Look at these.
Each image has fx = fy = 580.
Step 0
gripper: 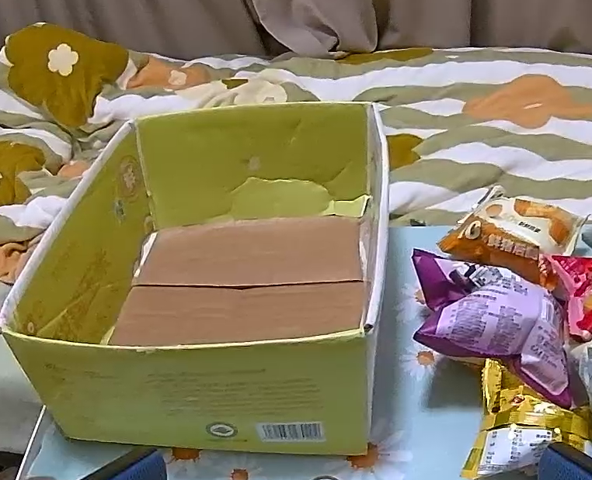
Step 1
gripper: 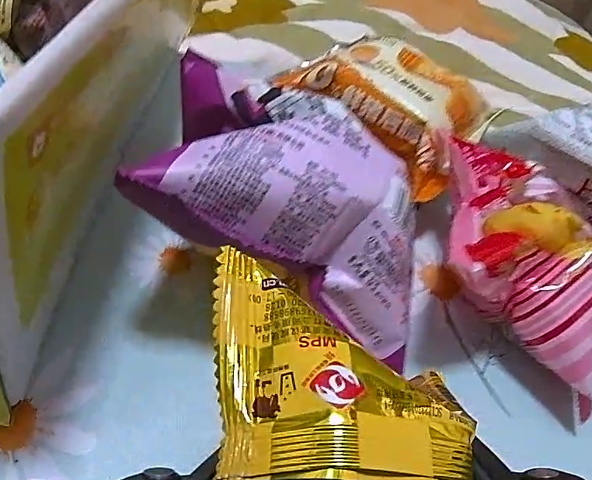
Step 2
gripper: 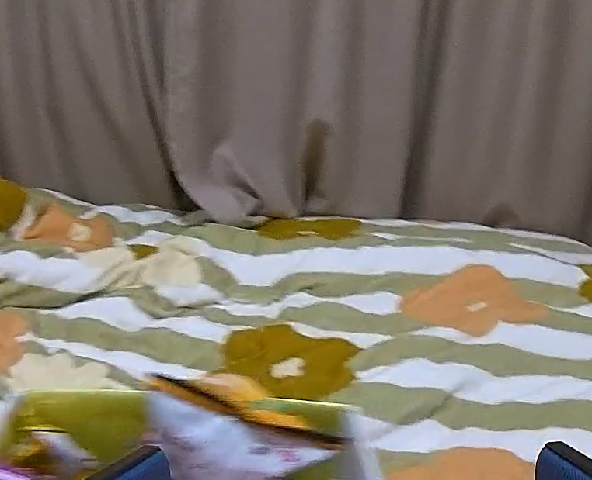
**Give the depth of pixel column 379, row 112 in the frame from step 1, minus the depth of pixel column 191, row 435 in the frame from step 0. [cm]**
-8.5 centimetres

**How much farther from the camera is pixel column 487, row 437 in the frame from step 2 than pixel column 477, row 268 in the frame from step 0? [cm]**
36.4 centimetres

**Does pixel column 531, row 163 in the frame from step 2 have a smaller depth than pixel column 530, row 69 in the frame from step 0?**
no

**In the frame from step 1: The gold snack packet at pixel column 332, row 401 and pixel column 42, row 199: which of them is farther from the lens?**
pixel column 42, row 199

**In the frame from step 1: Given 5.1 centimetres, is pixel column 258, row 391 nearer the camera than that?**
no

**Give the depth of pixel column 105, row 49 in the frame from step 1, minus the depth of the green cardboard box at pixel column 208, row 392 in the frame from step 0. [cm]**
-17.5 centimetres

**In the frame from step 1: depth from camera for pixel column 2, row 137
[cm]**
11.6 centimetres

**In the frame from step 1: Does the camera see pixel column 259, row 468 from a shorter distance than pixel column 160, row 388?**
yes

